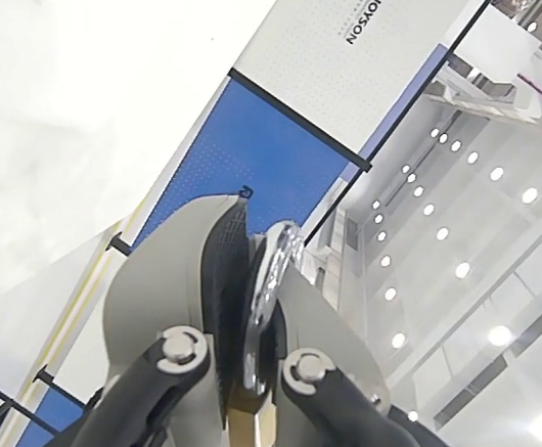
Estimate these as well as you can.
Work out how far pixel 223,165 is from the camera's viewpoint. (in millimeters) 3260
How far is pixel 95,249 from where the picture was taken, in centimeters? 346.2
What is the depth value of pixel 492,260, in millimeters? 10381
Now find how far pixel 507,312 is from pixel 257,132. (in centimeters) 853.3
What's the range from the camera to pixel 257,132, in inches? 124.6
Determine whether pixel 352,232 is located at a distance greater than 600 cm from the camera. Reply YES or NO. YES
